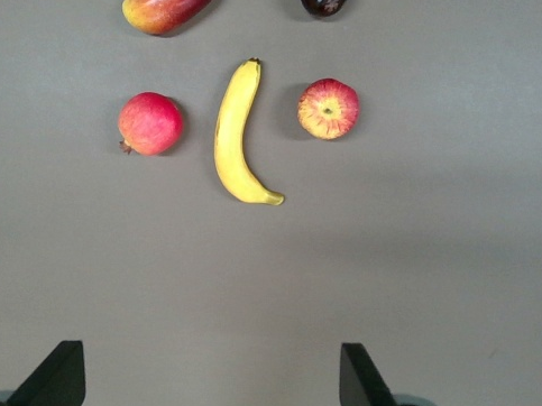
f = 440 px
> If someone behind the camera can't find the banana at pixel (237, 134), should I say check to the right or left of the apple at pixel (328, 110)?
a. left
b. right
a
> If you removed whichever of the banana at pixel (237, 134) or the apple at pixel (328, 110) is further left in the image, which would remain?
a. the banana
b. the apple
b
